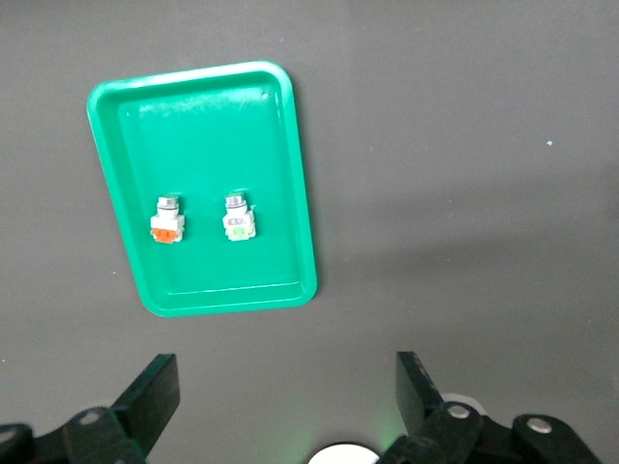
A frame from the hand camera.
Operator: The surface at (280, 358) is how far from the camera?
Robot: I'd estimate 0.607 meters.
Operator: Estimate depth: the surface at (465, 250).
Robot: About 0.538 meters.
Operator: Please estimate how far the green tray near (204, 135) lies from the pale green capped button near (239, 221).
Robot: Just about 0.125 meters.
Operator: I'd like to know the distance between the surface at (465, 250) and the surface at (492, 171).
Robot: Approximately 0.116 meters.
